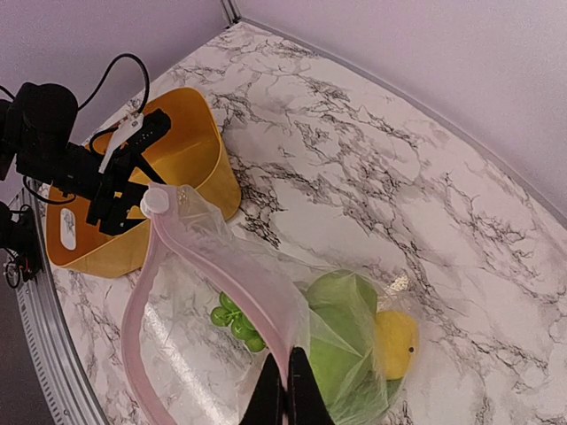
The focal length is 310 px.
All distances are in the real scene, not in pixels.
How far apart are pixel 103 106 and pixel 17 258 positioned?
17.33 inches

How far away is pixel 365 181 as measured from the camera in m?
0.417

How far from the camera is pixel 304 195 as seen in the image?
1.414ft

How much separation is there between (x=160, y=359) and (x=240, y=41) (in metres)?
0.679

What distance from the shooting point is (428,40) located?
0.359m

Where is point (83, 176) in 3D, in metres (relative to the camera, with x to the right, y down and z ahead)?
(-0.215, -0.037, 0.294)

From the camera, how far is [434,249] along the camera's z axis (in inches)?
13.86

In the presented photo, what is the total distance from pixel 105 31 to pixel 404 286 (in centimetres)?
80.2

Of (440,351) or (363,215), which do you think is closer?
(440,351)

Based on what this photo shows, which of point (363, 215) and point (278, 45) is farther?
point (278, 45)

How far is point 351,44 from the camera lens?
0.506 meters

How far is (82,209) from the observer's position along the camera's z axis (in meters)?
0.469

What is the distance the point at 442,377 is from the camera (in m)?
0.283

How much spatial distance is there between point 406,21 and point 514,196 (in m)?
0.300

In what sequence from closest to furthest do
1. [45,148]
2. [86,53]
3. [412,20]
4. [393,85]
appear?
1. [45,148]
2. [412,20]
3. [393,85]
4. [86,53]

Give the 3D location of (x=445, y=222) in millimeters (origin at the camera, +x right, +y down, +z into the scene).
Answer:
(224, 17, 362)

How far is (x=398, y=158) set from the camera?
1.374 ft
